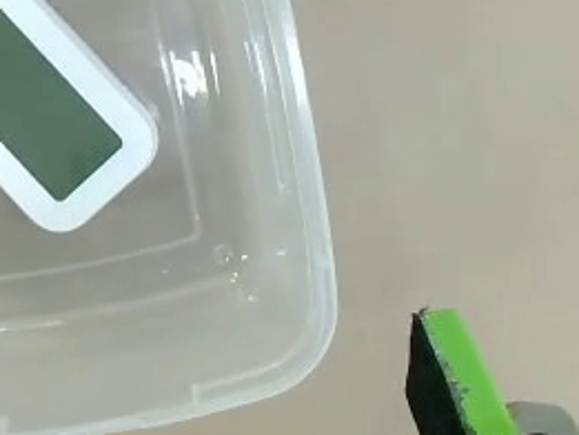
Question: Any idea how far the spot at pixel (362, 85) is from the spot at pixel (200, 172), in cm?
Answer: ~9.4 cm.

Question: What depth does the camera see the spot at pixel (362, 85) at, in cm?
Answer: ~40.6 cm.

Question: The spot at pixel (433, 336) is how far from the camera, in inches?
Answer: ~5.3 in.

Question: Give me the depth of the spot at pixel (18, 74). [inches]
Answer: ~13.0 in.

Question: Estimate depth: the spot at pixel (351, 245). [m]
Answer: ~0.422 m.

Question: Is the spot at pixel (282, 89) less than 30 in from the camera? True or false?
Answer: True.

